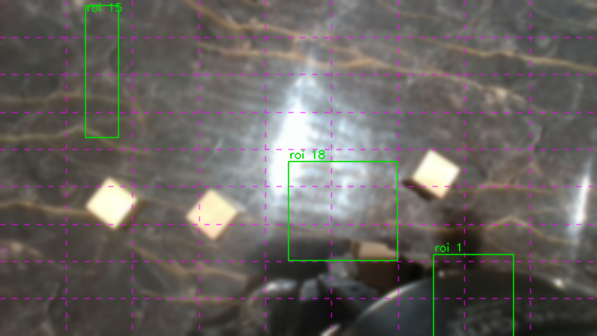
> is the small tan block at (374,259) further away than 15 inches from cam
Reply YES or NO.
NO.
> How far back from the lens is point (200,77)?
9.9 inches.
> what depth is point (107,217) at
8.8 inches.
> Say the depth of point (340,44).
10.0 inches.
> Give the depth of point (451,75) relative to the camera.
10.1 inches.
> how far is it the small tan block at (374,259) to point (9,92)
8.9 inches.
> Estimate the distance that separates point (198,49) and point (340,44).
3.4 inches.
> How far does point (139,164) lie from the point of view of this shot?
9.7 inches.
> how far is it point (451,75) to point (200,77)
5.9 inches.
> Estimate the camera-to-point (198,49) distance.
9.9 inches.
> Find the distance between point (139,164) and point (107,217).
1.4 inches.
